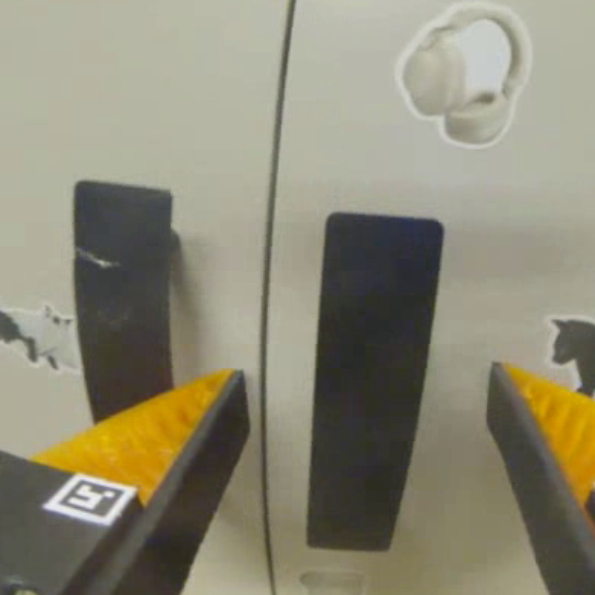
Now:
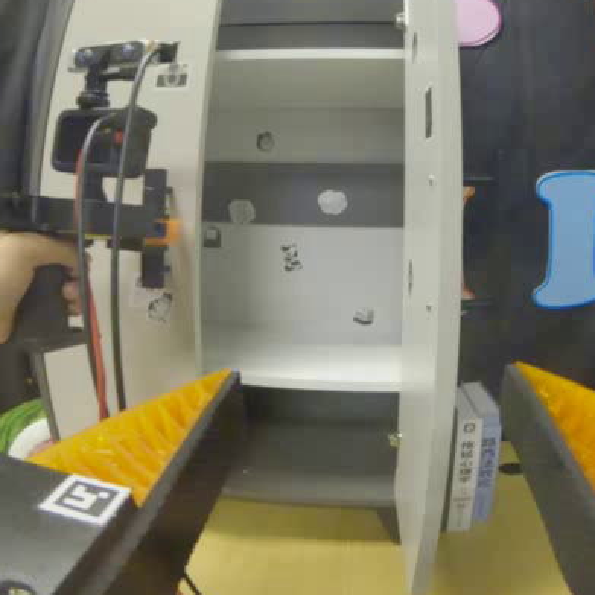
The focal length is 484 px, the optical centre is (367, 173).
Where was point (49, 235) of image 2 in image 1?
moved
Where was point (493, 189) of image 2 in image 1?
out of view
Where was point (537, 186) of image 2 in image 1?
out of view
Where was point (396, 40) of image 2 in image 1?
out of view
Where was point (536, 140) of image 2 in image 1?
out of view
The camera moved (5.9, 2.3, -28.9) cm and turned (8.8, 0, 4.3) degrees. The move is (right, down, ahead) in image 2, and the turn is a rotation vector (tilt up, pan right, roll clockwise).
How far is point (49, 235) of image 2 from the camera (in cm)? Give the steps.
Same point in image 1: it moved, so can't triangulate
Depth by eye ≈ 31.0 cm
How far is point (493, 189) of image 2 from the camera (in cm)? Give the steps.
Same point in image 1: out of view, so can't triangulate
Depth by eye ≈ 90.7 cm
